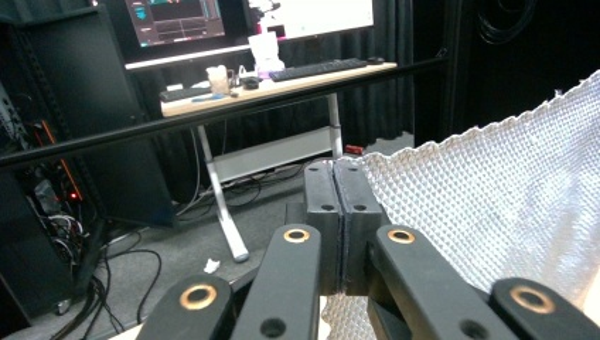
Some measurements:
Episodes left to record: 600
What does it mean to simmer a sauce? Cook it gently just below boiling
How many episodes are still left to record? 600 episodes
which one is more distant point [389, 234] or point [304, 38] Point [304, 38].
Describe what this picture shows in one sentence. A dark gripper with closed fingers is in front of a silvery textured sheet, with a desk, screens and loose cables in the background.
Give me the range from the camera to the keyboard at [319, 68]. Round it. Approx. 136 cm.
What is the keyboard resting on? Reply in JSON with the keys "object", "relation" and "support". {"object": "keyboard", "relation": "on", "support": "desk"}
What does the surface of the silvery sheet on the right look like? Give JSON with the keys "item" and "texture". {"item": "silvery sheet", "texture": "small repeating bumps or dimples"}
